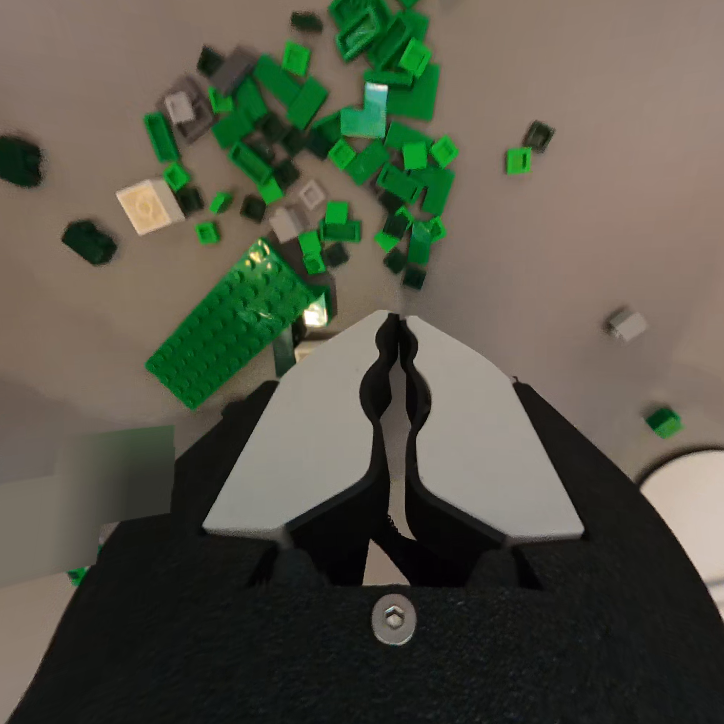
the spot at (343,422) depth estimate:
8.5 cm.
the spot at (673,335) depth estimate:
15.0 cm.
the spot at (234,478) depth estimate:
7.5 cm.
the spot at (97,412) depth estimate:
22.6 cm.
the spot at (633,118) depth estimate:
12.1 cm.
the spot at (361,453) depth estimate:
7.8 cm.
